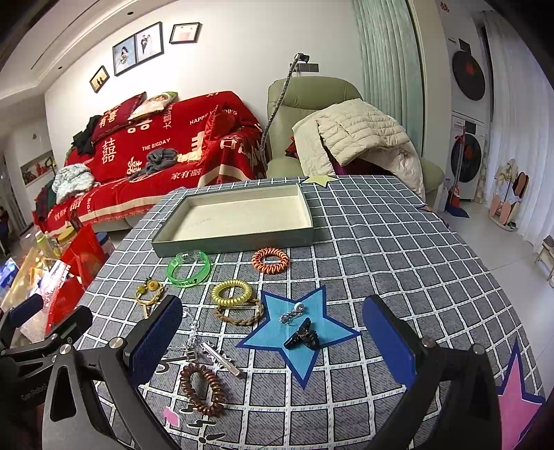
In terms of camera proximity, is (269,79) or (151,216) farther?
(269,79)

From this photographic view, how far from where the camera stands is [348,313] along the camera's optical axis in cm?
23.6

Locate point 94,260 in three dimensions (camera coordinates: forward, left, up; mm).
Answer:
(523, 588, -81)

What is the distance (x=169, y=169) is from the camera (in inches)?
51.47

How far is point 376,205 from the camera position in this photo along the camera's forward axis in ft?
1.47

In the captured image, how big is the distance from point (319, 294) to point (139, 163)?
1.98m

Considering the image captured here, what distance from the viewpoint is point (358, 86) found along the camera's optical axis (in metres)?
1.50

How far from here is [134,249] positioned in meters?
0.40

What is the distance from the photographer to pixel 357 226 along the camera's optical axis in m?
0.39

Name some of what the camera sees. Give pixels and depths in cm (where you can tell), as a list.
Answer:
- empty grey tray [235, 239]: 34.2 cm
- green armchair [283, 124]: 126.8 cm
- brown coil tie [202, 388]
- silver clip [221, 358]: 19.8 cm
- braided band [238, 314]
- yellow coil tie [231, 292]

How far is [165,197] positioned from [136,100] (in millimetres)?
1796

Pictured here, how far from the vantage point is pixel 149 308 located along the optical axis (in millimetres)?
266

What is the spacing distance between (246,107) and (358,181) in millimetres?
1439

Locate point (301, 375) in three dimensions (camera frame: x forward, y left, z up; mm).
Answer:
(180, -30, -140)

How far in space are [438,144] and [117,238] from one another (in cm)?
258.7

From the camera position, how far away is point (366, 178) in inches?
23.41

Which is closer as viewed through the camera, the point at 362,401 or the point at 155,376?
the point at 362,401

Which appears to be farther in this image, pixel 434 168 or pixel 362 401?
pixel 434 168
